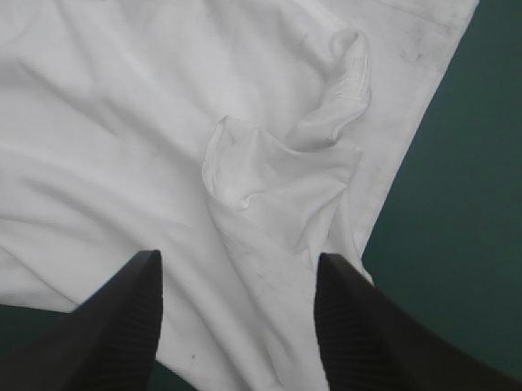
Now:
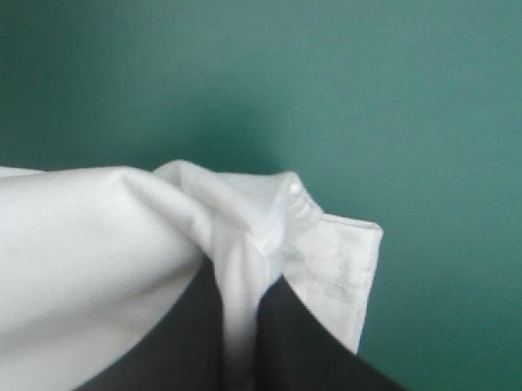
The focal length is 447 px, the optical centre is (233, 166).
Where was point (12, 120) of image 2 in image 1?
out of view
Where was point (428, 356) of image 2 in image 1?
[494, 86]
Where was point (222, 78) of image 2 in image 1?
out of view
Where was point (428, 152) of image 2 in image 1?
out of view
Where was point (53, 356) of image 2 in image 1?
[281, 41]
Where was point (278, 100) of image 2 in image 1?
out of view
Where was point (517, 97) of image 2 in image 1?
out of view
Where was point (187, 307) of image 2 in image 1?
on the gripper
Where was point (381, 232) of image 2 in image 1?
[478, 3]
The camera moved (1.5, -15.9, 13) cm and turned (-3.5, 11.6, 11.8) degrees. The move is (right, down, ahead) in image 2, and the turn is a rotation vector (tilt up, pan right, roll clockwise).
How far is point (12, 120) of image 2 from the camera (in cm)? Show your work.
In image 1: out of view, so can't triangulate
Depth by eye ≈ 15.2 cm
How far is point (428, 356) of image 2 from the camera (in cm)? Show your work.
In image 1: (494, 86)
Lens distortion: small
With the camera's turn undone = (494, 86) rotated by (3.5, -11.6, -11.8) degrees = (365, 26)
Shift in y = 26 - 356 = -330 px
Pixels from centre = 26 - 166 = -140 px
Depth = (focal length × move down - pixels from centre × move ahead) / shift = (447 × (-15.9) - (-140) × 13) / (-330) = (-7107.3 - (-1820)) / (-330) = -5287.3 / (-330) = 16.0 cm
